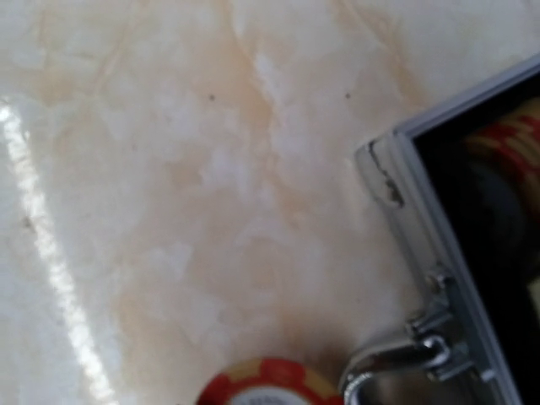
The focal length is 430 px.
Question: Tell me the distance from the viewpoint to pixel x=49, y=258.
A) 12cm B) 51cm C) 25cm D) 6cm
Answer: A)

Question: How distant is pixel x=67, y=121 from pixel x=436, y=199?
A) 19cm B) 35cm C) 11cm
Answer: C)

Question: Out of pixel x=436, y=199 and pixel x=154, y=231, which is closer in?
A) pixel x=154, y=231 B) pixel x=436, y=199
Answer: B)

